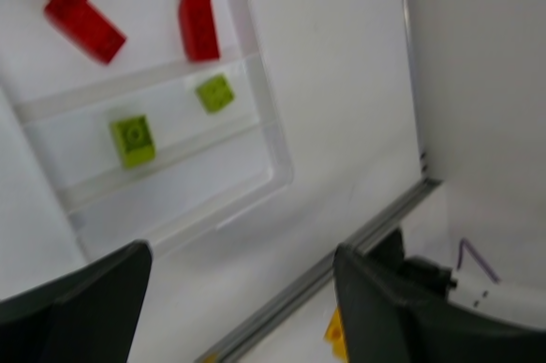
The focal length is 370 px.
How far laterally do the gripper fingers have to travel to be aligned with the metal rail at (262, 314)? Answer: 1.9cm right
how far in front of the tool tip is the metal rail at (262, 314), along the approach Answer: 14.0cm
